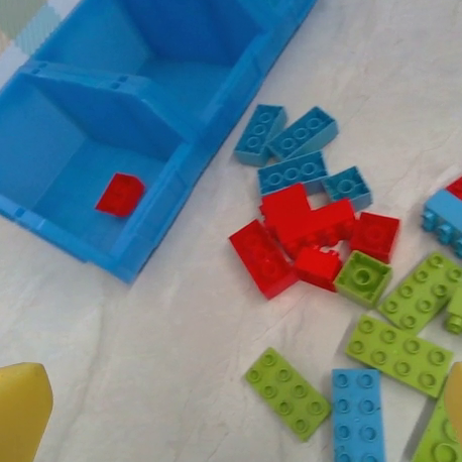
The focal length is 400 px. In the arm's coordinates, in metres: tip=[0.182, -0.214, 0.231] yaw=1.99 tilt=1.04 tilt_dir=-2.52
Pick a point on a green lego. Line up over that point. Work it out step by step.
Green lego: pixel (293, 391)
Going straight down, the gripper lands at: (349, 439)
Gap right in the picture ≈ -0.036 m
Gap up in the picture ≈ 0.032 m
Picture right, in the arm's axes = (cos(yaw), sin(yaw)) = (cos(1.99), sin(1.99)) = (-0.407, 0.913)
Picture up, in the arm's axes = (-sin(yaw), cos(yaw)) = (-0.913, -0.407)
Move = gap right × picture right + gap up × picture up = -0.036 × (-0.407, 0.913) + 0.032 × (-0.913, -0.407) = (-0.015, -0.046) m
Target = tip + move = (0.182, -0.214) + (-0.015, -0.046) = (0.167, -0.260) m
Length of the move = √((-0.015)² + (-0.046)²) = 0.048 m
Already lined up (within 0.02 m)? 0.048 ≥ 0.02, so no
